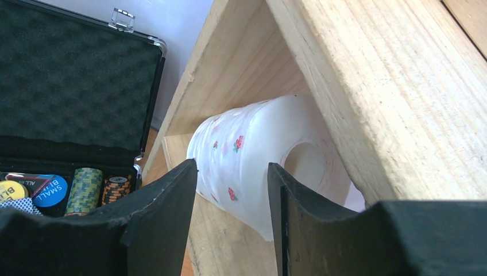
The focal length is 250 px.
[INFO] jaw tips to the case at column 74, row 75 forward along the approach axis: 7.4 inches
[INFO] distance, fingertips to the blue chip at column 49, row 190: 14.2 inches
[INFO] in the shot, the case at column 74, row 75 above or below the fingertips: above
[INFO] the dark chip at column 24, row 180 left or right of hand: left
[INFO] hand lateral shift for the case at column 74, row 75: left by 8.5 inches
